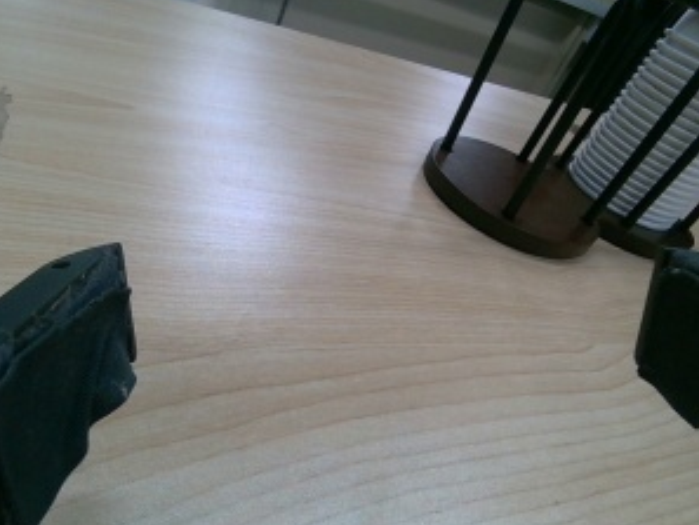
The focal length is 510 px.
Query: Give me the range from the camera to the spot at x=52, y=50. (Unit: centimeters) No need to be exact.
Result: about 25 centimeters
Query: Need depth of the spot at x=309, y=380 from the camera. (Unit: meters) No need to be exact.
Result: about 0.16 meters
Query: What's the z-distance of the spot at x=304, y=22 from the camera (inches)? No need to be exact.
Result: about 58 inches
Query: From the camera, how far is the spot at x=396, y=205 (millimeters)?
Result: about 259 millimeters
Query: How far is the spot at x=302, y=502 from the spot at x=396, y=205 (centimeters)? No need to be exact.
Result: about 16 centimeters
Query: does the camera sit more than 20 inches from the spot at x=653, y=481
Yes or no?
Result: no
